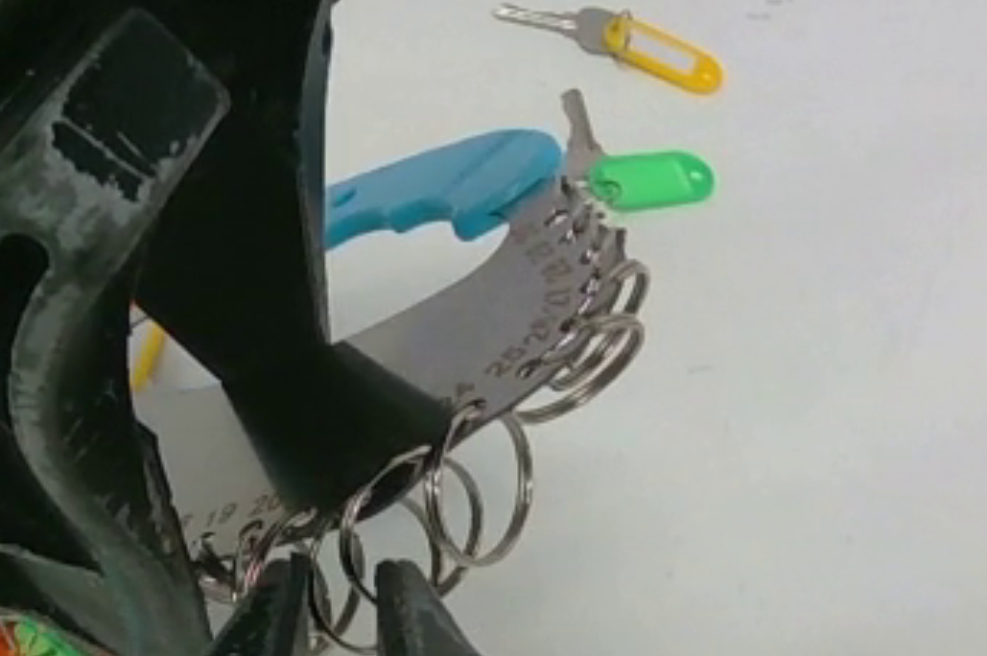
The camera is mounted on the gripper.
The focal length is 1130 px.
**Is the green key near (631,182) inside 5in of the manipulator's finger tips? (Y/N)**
N

